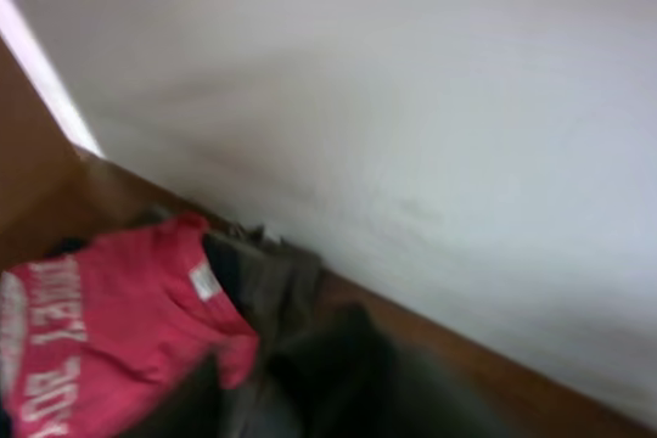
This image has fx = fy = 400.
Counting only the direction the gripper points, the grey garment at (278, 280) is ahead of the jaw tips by 31cm.
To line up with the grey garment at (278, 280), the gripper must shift left.
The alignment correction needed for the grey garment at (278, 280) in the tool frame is 4cm to the left and 19cm down.
